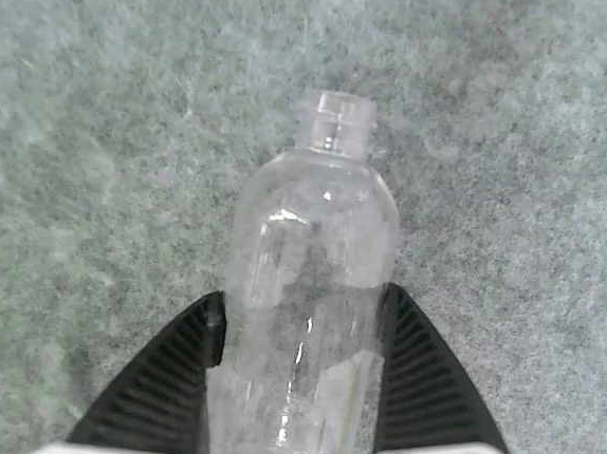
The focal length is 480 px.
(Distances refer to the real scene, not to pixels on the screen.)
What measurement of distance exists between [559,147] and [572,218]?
2.5 cm

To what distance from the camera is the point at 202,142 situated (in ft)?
0.433

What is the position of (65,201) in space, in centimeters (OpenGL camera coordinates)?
(-6.3, 0.7, -12.9)

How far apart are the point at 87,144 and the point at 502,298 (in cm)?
13.7

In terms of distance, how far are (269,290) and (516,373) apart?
9.9 centimetres

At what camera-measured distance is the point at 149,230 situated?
0.134m

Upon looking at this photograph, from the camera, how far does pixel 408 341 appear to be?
10.9 cm

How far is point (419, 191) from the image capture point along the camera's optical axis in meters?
0.147

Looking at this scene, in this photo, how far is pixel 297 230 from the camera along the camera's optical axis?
0.130 meters

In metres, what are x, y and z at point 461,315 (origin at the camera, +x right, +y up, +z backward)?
(0.053, -0.030, -0.159)

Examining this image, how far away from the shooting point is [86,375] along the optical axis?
13.9cm

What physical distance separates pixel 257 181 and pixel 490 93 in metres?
0.076

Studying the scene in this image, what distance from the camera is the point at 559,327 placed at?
0.168 meters

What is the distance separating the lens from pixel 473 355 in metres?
0.164

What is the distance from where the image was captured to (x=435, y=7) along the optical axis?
136 mm

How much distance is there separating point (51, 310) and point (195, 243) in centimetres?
4.3

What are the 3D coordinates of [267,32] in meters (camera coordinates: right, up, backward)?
(-0.010, 0.052, -0.129)
